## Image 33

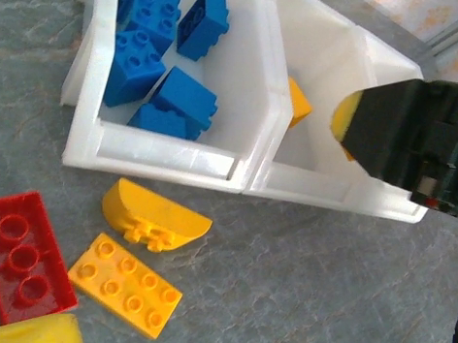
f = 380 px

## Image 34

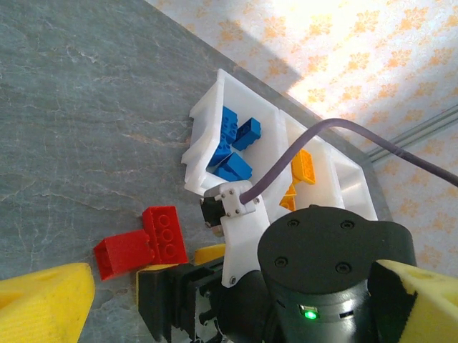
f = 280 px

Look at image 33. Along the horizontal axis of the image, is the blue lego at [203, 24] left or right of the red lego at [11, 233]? right
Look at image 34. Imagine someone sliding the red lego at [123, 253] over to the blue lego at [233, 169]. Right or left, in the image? right
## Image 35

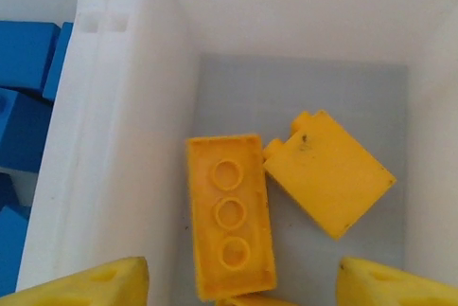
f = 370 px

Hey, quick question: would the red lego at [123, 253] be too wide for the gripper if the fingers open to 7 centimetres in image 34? no
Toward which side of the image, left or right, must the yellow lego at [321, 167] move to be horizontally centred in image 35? left
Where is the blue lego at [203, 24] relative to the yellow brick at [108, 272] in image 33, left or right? right
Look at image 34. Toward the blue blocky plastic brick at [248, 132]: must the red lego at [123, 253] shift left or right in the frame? right
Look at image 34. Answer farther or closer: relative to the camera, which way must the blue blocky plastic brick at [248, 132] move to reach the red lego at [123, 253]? closer
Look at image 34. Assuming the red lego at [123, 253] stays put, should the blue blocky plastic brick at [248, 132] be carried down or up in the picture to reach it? down
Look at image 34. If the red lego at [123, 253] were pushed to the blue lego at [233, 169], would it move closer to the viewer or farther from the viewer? farther
